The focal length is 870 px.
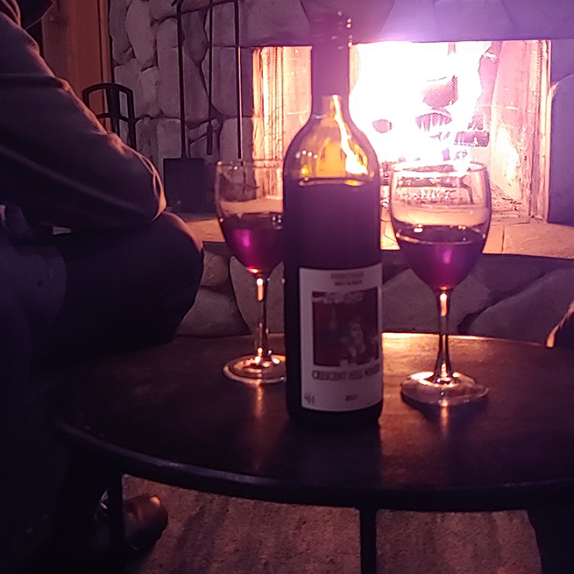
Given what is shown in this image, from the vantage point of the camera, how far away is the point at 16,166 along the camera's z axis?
1.15 meters

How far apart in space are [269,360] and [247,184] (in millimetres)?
199

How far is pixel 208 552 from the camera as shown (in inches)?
54.6

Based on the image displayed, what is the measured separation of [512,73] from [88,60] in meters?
1.60

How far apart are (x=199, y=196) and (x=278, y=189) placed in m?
2.05

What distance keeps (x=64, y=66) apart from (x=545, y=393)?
2.97 meters

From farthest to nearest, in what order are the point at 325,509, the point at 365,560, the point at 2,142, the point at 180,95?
the point at 180,95, the point at 325,509, the point at 2,142, the point at 365,560

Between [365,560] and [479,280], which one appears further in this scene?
[479,280]

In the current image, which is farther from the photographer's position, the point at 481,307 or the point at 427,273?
the point at 481,307

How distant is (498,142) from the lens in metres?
3.05

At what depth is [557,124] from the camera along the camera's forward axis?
263 centimetres

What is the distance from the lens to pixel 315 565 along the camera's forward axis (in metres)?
1.34

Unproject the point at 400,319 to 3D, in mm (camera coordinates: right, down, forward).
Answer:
(312, 90, 2418)

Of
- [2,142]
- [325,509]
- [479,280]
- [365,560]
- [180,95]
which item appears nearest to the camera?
[365,560]

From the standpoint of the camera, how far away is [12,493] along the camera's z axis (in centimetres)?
114

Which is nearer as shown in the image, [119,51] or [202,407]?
[202,407]

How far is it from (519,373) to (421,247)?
22 cm

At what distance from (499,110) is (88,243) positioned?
210cm

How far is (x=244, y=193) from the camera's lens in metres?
0.91

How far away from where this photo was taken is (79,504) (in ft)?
4.15

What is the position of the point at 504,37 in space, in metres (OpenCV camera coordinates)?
(0.65, -0.74, 2.63)

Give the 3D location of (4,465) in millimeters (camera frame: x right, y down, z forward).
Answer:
(-365, 231, 1115)

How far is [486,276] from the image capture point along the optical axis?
234 centimetres
